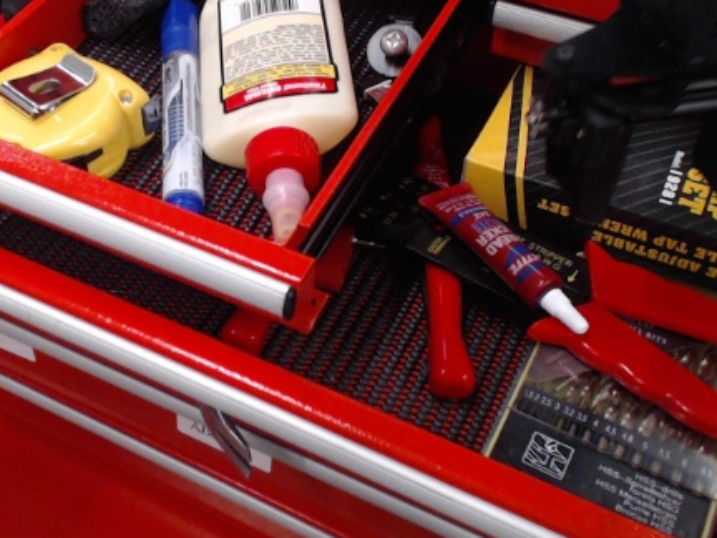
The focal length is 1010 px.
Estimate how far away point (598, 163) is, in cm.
30.9
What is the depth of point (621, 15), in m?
0.30
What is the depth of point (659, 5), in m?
0.29
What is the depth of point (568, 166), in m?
0.34
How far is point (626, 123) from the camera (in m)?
0.30
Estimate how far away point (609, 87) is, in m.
0.30
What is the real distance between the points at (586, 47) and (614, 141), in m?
0.03
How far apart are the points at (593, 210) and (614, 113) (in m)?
0.04
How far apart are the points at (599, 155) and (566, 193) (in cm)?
3.7
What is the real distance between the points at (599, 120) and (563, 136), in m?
0.02
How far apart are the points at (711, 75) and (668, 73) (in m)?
0.01
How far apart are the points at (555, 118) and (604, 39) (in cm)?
2.7
